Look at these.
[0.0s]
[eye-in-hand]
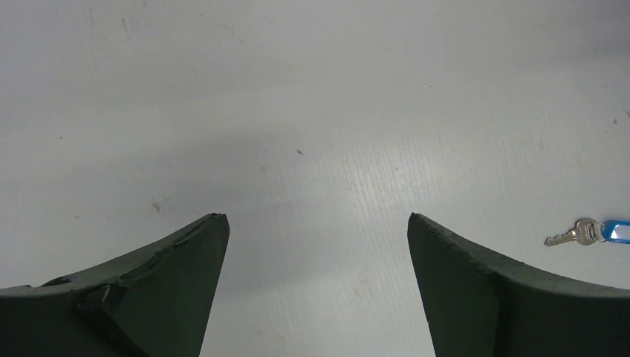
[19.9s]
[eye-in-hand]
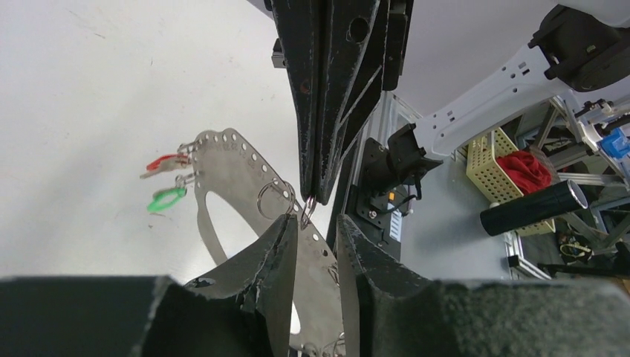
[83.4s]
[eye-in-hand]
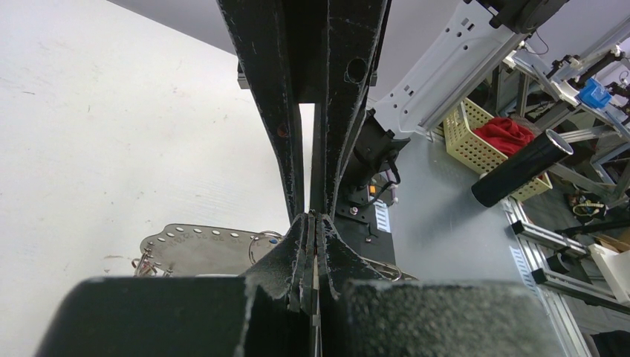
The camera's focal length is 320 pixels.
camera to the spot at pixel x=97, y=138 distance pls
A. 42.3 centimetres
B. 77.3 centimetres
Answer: A. 42.3 centimetres
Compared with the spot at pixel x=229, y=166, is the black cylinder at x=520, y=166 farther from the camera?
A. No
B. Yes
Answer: B. Yes
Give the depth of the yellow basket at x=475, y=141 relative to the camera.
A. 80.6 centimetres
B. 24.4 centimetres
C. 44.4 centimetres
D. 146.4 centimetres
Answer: A. 80.6 centimetres
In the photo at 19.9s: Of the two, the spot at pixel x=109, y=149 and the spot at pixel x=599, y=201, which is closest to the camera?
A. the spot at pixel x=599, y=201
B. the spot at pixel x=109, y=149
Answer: B. the spot at pixel x=109, y=149
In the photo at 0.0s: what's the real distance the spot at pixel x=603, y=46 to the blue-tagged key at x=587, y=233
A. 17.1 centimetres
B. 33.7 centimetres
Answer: A. 17.1 centimetres
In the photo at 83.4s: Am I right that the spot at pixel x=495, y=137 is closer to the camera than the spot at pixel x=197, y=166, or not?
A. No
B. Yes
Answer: A. No
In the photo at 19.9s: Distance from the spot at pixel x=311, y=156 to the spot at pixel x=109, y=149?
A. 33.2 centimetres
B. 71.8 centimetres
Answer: A. 33.2 centimetres
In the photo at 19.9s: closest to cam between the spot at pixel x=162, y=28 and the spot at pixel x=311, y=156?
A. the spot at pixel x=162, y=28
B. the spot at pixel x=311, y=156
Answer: B. the spot at pixel x=311, y=156
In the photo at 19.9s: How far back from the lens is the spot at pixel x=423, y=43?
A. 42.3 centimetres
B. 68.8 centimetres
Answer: B. 68.8 centimetres
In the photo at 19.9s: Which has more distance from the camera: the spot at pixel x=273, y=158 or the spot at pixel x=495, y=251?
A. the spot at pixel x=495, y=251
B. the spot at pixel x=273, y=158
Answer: A. the spot at pixel x=495, y=251
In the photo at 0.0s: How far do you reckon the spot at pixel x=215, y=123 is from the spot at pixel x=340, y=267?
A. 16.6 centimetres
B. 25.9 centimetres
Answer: A. 16.6 centimetres
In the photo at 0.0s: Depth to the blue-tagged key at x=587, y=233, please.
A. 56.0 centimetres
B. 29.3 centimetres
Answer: B. 29.3 centimetres
